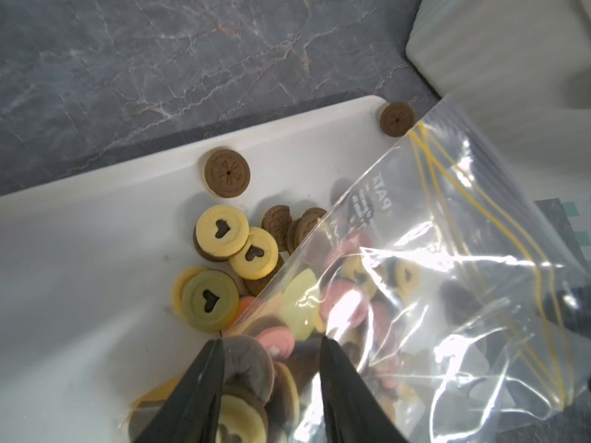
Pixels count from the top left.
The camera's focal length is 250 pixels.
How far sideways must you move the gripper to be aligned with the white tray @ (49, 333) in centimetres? 10.6 to the left
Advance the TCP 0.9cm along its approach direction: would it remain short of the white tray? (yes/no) yes
